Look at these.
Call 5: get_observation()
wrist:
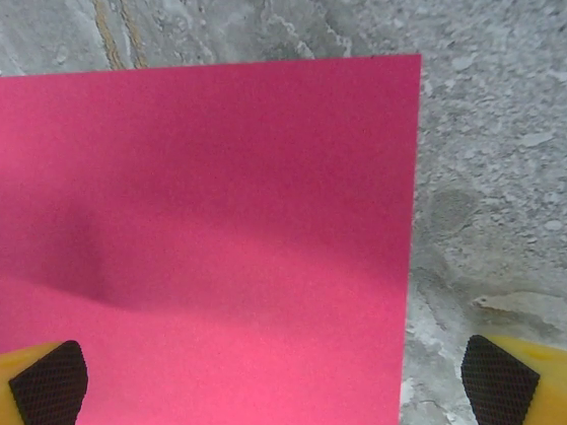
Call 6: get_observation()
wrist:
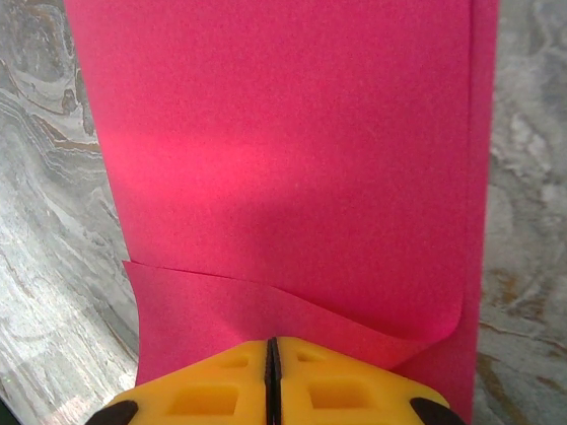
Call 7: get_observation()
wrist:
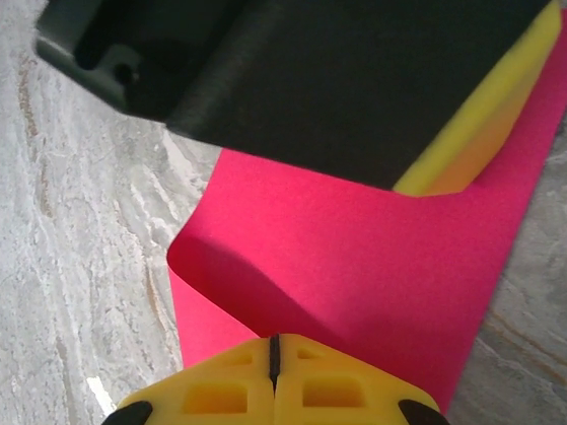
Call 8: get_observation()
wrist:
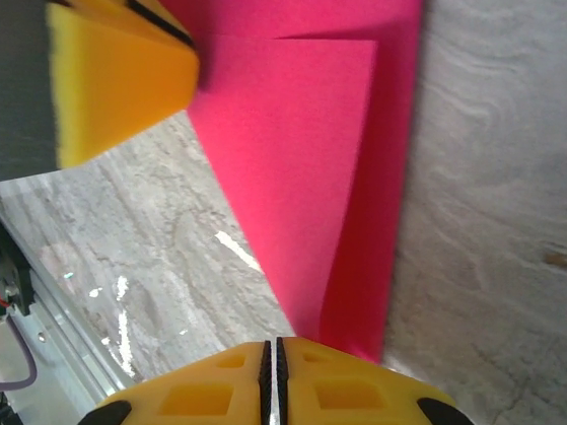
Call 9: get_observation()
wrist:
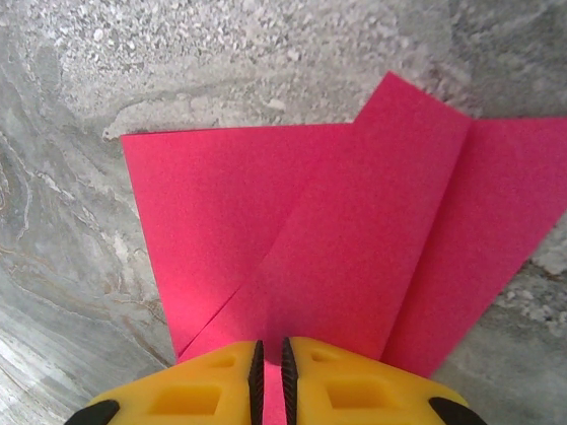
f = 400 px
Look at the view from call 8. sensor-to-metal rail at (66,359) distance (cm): 32.9
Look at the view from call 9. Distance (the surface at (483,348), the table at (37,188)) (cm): 13.1
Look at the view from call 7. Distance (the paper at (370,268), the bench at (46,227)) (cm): 16.2
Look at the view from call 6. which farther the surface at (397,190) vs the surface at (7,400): surface at (7,400)
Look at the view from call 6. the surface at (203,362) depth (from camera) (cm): 7.8
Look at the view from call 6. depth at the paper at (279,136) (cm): 7.4
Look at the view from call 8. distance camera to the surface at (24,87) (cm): 7.5
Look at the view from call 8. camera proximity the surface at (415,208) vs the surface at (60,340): surface at (415,208)
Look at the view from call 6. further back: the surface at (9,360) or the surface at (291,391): surface at (9,360)
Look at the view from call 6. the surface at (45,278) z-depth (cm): 18.0
